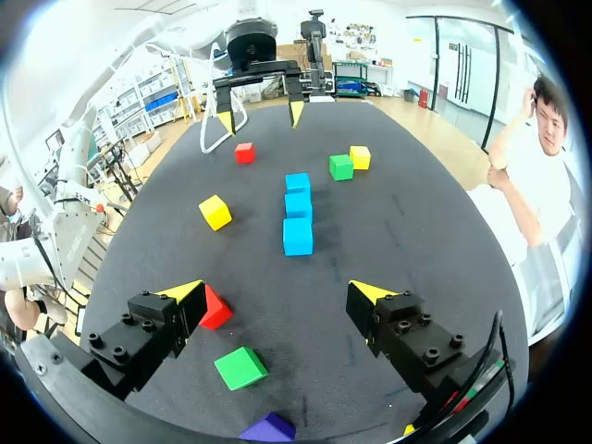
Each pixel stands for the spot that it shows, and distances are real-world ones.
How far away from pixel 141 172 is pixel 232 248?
9.082 ft

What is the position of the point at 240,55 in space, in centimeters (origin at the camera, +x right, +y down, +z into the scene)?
(-6.1, -22.8, 20.7)

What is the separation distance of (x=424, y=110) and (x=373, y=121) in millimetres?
4032

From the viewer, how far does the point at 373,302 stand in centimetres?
7.1

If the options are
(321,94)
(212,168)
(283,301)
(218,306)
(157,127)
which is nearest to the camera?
(218,306)

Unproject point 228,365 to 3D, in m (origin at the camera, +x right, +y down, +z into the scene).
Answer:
(-0.043, 0.118, 0.115)

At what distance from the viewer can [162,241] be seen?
0.820 ft

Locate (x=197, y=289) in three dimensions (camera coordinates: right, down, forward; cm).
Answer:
(-4.7, 4.0, 9.4)

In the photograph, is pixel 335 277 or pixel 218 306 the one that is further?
pixel 335 277

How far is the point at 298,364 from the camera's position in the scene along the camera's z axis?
13.5 centimetres

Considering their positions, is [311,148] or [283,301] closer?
[283,301]

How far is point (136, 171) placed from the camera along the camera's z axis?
2.213m

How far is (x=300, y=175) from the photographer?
26.6 cm

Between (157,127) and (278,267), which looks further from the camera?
(157,127)

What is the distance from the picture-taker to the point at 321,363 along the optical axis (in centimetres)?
13.3

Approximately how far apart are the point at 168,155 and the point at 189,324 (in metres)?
0.516

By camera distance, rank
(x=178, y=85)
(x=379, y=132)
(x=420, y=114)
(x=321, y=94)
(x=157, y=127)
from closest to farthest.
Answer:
(x=379, y=132) → (x=321, y=94) → (x=420, y=114) → (x=178, y=85) → (x=157, y=127)

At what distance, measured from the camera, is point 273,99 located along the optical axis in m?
3.461

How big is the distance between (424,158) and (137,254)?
56.3 cm

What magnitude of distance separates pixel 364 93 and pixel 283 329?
4412 millimetres

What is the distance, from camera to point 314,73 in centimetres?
198.8

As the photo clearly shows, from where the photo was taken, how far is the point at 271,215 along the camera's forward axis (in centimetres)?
26.2

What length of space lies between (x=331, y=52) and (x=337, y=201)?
4389mm
